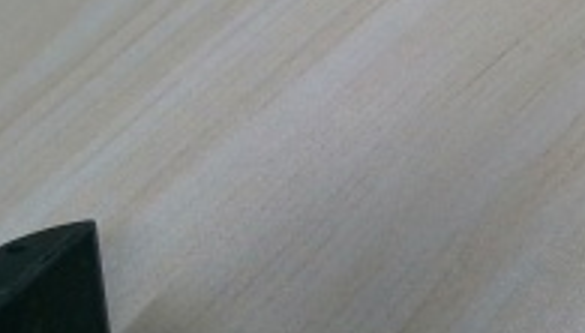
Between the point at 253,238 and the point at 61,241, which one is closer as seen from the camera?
the point at 61,241

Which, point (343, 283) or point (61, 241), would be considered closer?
point (61, 241)

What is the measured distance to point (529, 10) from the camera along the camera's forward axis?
0.13 metres

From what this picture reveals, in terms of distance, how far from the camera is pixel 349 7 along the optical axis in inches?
5.13

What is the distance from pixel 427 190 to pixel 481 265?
0.02 m

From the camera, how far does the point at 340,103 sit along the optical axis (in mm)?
119

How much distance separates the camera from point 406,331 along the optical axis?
0.318 ft

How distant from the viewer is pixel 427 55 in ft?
0.40

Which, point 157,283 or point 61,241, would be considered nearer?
point 61,241

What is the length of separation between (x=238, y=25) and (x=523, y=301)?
0.245 feet

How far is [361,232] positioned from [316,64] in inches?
1.39

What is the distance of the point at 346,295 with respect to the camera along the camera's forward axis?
0.10 metres

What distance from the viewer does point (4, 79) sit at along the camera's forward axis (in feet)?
0.42

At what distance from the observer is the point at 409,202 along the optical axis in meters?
0.11

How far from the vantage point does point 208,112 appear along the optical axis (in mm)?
121

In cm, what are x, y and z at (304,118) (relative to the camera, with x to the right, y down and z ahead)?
(0.3, -0.8, 11.8)

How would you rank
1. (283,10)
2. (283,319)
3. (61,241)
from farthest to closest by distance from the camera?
(283,10), (283,319), (61,241)

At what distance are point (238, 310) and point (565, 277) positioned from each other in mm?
52

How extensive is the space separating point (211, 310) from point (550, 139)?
0.212 ft

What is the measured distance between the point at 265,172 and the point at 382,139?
21 millimetres

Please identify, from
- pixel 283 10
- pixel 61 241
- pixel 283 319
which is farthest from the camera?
pixel 283 10

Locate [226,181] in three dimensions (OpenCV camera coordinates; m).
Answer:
(-0.011, 0.003, 0.113)

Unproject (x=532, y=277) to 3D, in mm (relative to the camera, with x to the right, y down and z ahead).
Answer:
(38, 18, 99)
